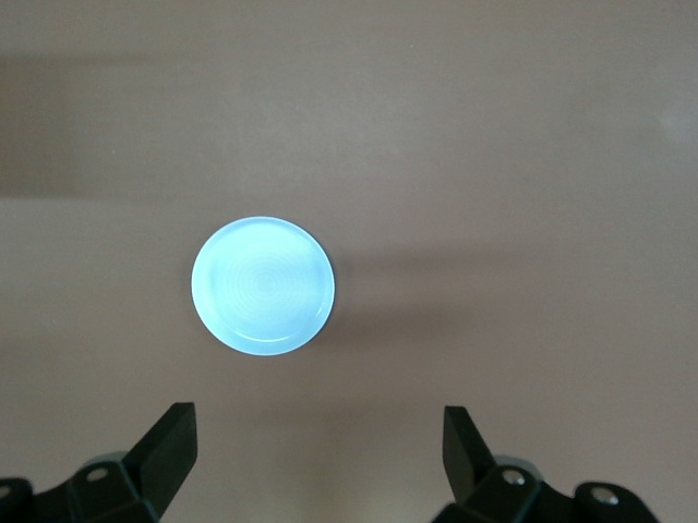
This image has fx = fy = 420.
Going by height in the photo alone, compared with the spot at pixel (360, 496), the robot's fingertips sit higher.
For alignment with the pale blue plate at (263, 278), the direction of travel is left.
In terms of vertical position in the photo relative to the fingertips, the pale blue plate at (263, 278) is further up.
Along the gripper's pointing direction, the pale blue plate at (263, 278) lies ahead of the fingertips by 39.7 cm.
